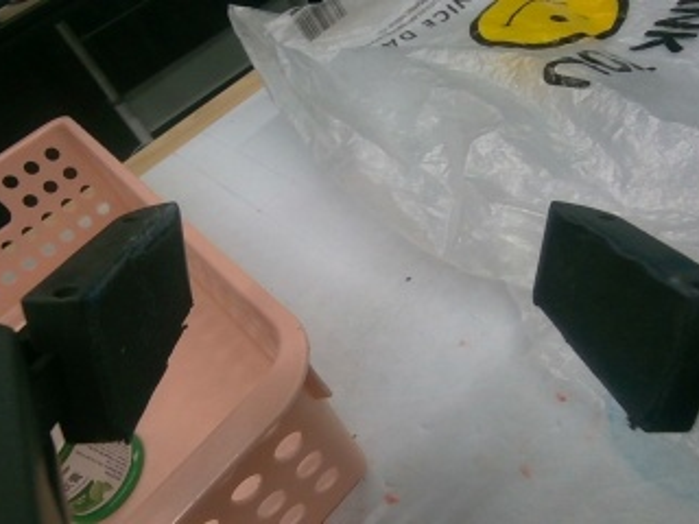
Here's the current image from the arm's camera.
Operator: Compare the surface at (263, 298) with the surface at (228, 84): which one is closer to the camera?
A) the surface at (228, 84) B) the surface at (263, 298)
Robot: B)
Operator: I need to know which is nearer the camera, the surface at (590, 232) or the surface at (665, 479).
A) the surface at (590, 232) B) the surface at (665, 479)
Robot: A)
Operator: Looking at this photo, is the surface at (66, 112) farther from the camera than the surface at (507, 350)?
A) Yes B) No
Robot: A)
